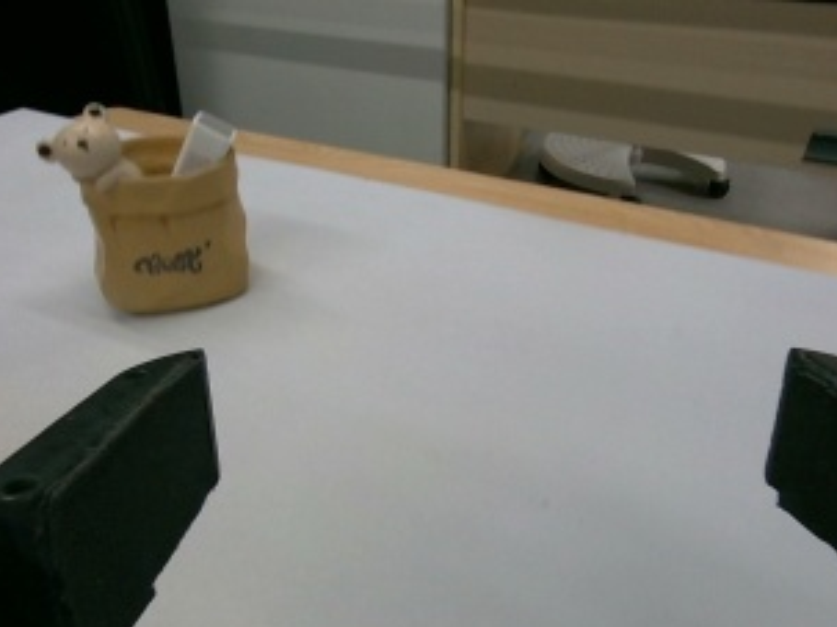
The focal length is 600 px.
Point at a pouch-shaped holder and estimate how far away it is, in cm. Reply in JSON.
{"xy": [169, 219], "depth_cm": 29.2}
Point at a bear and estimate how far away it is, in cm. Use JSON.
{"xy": [84, 147], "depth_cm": 26.3}
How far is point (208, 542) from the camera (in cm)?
21.3
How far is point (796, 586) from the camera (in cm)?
20.1
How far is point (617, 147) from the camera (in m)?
1.911
